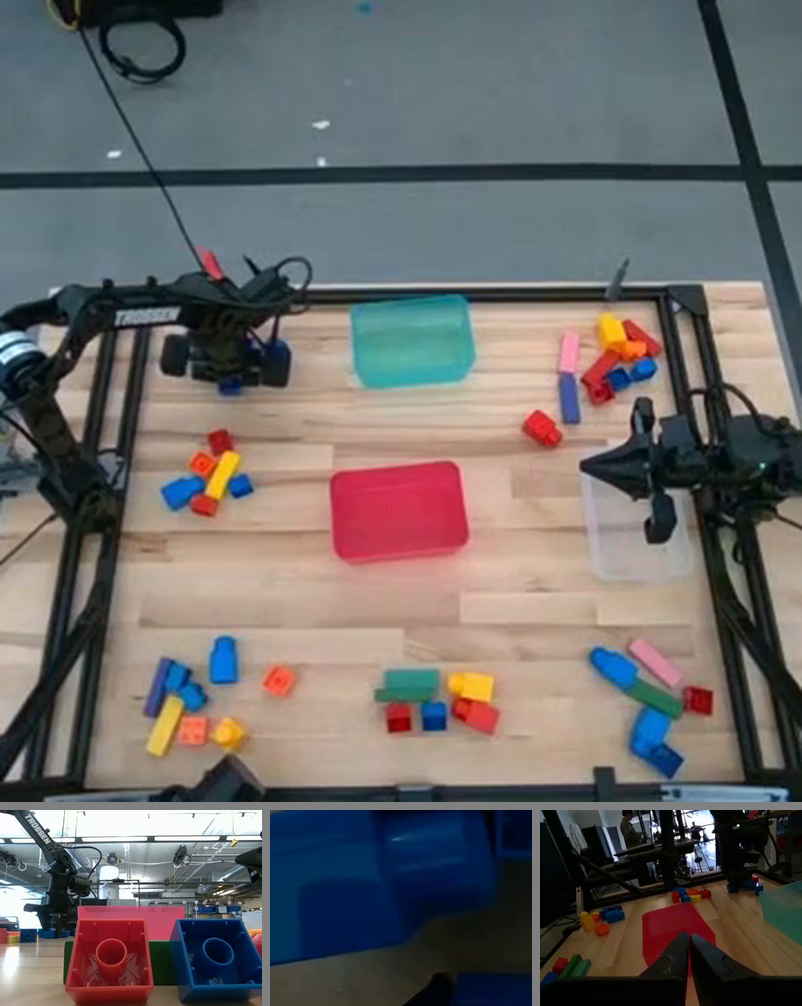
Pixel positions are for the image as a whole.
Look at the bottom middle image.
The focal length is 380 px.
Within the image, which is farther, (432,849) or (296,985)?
(296,985)

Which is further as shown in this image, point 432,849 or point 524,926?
point 524,926

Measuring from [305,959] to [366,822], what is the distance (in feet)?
0.104

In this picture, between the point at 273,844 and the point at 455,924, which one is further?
the point at 455,924

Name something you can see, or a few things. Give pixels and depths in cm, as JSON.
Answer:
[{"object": "larger blue block", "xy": [337, 873], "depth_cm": 7.7}]

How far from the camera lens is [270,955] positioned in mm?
86

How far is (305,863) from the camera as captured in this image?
7.9 centimetres

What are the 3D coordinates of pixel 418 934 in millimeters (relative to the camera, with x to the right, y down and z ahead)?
(5, 8, 110)

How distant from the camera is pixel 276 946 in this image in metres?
0.085

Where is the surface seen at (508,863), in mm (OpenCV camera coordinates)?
(28, -12, 96)

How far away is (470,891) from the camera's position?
7.4 cm

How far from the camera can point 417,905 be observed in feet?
0.252

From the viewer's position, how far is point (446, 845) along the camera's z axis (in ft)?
0.239

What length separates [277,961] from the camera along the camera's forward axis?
0.086 metres

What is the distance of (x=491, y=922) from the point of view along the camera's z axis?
3.99 inches

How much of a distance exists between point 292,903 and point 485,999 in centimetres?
4.6

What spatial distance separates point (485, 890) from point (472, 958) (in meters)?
0.037
